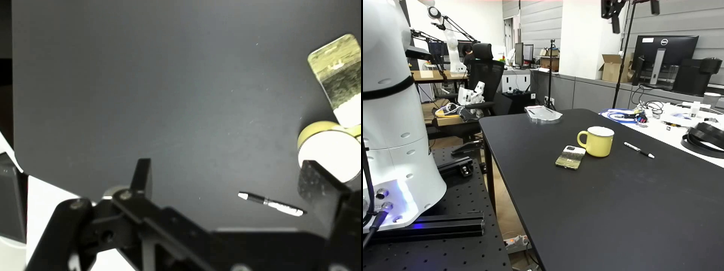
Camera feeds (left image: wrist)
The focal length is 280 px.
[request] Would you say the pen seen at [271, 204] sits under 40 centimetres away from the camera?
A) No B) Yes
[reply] A
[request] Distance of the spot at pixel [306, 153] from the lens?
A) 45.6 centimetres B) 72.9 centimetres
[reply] A
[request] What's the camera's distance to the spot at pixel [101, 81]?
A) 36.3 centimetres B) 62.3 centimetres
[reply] B
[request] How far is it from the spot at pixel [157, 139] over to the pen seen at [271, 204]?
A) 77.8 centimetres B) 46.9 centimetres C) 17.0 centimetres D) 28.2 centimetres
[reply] D
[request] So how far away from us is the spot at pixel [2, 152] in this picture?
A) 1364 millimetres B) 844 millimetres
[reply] A
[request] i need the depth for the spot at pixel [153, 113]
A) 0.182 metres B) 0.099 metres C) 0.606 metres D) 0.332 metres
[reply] C
